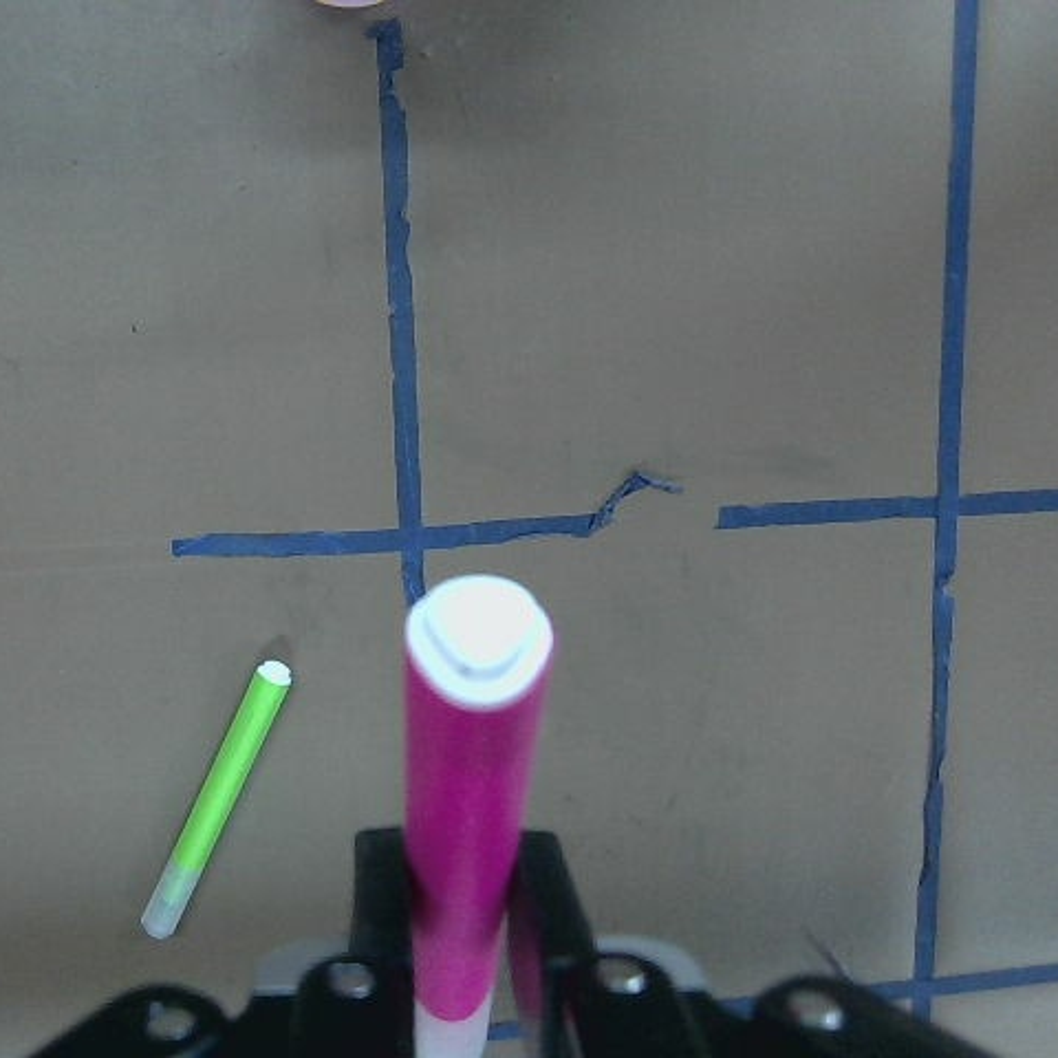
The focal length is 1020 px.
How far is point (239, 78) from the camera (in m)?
0.402
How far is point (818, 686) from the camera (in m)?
0.461
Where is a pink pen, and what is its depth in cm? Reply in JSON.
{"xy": [477, 633], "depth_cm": 10.9}
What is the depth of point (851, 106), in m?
0.420
